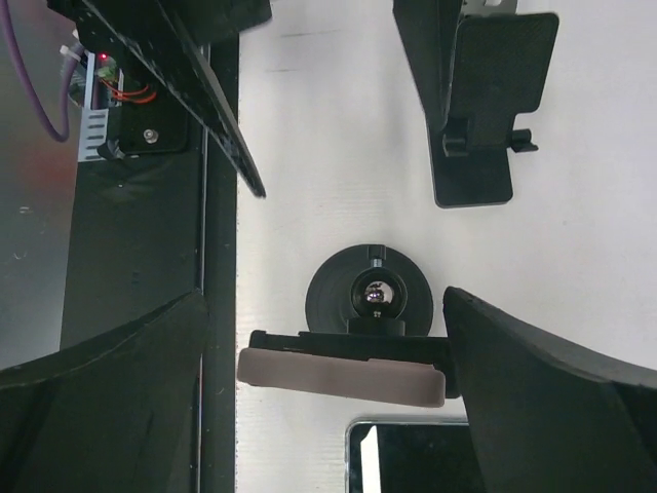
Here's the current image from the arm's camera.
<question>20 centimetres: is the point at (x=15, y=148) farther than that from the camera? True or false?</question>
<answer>true</answer>
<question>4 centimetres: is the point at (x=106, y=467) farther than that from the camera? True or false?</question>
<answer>true</answer>
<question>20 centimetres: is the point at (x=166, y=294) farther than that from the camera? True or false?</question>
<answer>true</answer>
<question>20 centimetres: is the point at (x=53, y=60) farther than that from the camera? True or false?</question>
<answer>true</answer>
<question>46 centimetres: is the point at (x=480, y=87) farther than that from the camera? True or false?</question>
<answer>false</answer>
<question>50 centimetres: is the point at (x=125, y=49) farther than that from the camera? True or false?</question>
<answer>false</answer>
